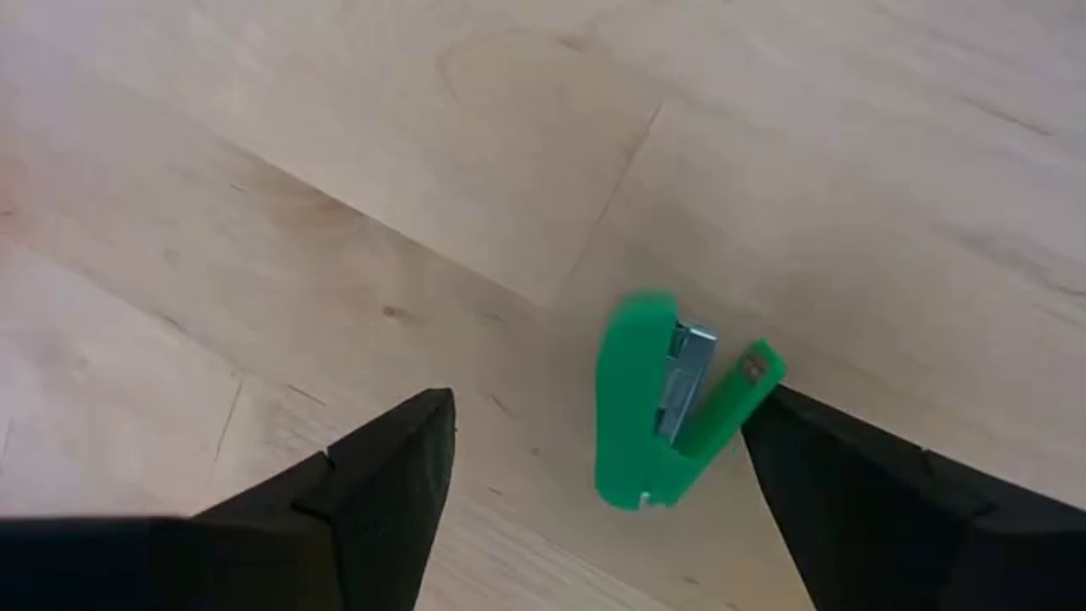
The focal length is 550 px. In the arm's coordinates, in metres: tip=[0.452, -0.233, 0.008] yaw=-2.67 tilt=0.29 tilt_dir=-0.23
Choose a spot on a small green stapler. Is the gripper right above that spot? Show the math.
Small green stapler: pixel (654, 416)
Spot straight below the gripper: (599, 404)
Gap right in the picture ≈ 0.011 m
Gap up in the picture ≈ -0.001 m
Picture right, in the arm's axes = (cos(yaw), sin(yaw)) = (cos(-2.67), sin(-2.67)) = (-0.891, -0.454)
Picture up, in the arm's axes = (-sin(yaw), cos(yaw)) = (0.454, -0.891)
Move = gap right · picture right + gap up · picture up = 0.011 · (-0.891, -0.454) + (-0.001) · (0.454, -0.891) = (-0.010, -0.004) m
Target = tip + move = (0.452, -0.233) + (-0.010, -0.004) = (0.442, -0.237) m
Length of the move = √((-0.010)² + (-0.004)²) = 0.011 m
Lined up (within 0.02 m)? 0.011 < 0.02, so yes
